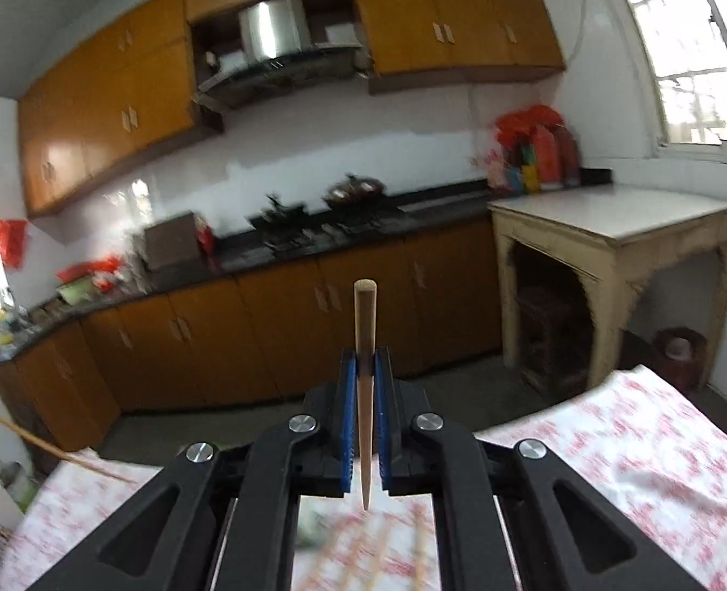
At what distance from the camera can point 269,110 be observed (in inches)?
65.08

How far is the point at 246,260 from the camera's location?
4.817 ft

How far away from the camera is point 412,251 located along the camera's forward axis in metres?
1.386

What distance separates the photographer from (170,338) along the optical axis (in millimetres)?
1464

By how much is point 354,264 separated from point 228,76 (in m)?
1.062

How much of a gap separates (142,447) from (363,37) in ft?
8.080

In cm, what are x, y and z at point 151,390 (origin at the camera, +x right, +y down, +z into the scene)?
(-122.0, 56.8, 157.9)

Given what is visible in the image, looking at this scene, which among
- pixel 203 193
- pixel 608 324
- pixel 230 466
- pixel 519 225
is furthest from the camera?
pixel 203 193

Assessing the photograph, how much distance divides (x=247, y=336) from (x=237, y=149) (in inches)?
42.82

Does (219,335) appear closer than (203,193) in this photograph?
Yes

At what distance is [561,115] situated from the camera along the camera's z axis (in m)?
1.530

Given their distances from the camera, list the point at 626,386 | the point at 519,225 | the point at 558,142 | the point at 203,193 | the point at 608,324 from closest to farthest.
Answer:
the point at 626,386 < the point at 608,324 < the point at 519,225 < the point at 558,142 < the point at 203,193

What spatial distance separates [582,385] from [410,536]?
1217 mm

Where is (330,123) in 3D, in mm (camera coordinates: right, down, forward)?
(-190, -972, 1698)

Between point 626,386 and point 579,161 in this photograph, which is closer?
point 626,386

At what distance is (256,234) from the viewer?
187.1 cm

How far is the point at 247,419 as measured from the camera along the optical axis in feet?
5.107

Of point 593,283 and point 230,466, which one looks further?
point 593,283

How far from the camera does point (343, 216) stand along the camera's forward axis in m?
1.603

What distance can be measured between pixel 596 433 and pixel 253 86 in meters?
1.800

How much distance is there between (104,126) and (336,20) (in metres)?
1.501

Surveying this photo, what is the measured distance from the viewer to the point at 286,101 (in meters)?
1.640

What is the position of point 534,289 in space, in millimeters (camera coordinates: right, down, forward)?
(701, -16, 1238)
